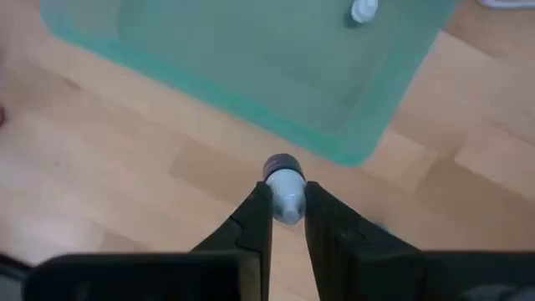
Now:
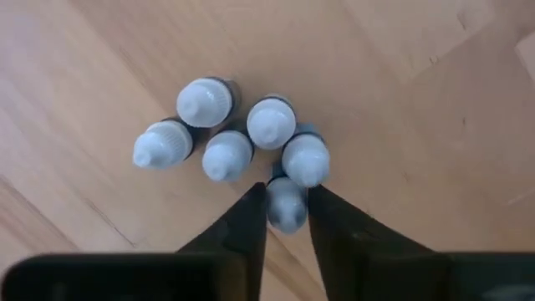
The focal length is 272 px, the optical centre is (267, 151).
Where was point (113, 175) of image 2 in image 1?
[301, 274]
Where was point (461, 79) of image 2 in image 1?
[439, 181]
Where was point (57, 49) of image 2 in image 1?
hidden
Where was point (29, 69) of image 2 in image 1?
hidden
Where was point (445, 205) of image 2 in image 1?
[459, 231]
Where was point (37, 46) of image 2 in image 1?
hidden
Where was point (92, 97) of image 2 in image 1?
[282, 247]
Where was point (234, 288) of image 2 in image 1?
on the gripper
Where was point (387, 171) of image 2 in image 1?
[424, 228]
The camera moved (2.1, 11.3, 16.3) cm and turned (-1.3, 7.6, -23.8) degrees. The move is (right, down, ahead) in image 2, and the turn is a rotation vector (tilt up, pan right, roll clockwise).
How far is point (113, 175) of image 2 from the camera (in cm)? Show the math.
Match in image 1: (301, 274)
Lens distortion: small
Without the rotation = (301, 274) rotated by (1.3, -7.6, 23.8) degrees = (215, 263)
Parallax in x = 215 - 113 = 102 px
Pixels from centre = 215 - 267 = -52 px
Depth = (focal length × move right - pixels from centre × move ahead) / parallax = (272 × 2.1 - (-52) × 16.3) / 102 = (571.2 - (-847.6)) / 102 = 1418.8 / 102 = 13.9 cm
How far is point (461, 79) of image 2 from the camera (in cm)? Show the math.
Match in image 1: (439, 181)
Lens distortion: small
Without the rotation = (439, 181) rotated by (1.3, -7.6, 23.8) degrees = (369, 228)
Parallax in y = 228 - 79 = 149 px
Pixels from centre = 228 - 151 = 77 px
Depth = (focal length × move down - pixels from centre × move ahead) / parallax = (272 × 11.3 - 77 × 16.3) / 149 = (3073.6 - 1255.1) / 149 = 1818.5 / 149 = 12.2 cm
